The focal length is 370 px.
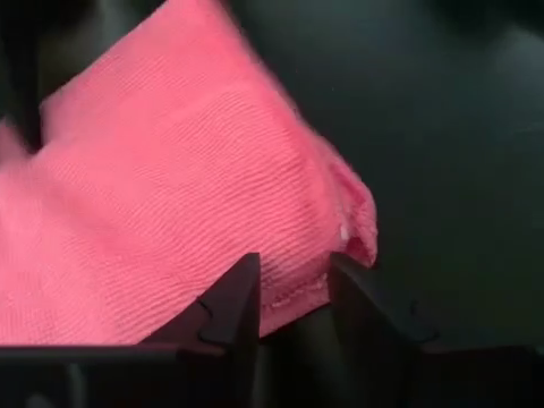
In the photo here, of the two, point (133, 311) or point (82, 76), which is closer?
point (133, 311)

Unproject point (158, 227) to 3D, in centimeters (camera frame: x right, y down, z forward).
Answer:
(-4.1, 0.8, 12.9)

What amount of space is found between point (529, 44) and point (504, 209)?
0.070 metres

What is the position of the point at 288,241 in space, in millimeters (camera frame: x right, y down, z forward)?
(5, 12, 114)

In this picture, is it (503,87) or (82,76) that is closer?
(503,87)

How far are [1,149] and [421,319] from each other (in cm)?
19.3

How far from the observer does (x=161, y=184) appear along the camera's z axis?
13.7 centimetres

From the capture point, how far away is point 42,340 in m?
0.122

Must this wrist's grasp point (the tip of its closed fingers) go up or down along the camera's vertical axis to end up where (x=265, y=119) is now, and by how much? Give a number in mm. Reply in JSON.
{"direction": "up", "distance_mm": 51}

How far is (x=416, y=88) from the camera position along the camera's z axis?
13.9 cm

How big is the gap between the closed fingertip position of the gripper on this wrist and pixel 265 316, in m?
0.017

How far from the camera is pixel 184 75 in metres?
0.155

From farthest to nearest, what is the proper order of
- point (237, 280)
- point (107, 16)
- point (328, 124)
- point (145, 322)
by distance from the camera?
point (107, 16), point (328, 124), point (145, 322), point (237, 280)

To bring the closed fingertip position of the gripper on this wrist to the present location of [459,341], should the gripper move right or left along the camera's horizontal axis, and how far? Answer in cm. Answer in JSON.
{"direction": "right", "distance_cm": 2.3}

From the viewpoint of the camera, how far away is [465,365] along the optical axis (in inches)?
1.85

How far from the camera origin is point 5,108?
0.162m

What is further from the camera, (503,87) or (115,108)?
(115,108)

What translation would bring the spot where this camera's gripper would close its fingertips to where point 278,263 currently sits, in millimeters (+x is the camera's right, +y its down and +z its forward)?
(-5, -2, 3)

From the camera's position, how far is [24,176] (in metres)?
0.157

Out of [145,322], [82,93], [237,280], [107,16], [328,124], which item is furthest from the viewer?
[107,16]

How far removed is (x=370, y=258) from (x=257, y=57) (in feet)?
0.348

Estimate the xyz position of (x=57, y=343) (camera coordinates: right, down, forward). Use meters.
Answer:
(-0.072, 0.047, 0.120)

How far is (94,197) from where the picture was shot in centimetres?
14.3

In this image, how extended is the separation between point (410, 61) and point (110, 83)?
0.130m

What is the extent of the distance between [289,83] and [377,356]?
4.57 inches

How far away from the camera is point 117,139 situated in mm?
152
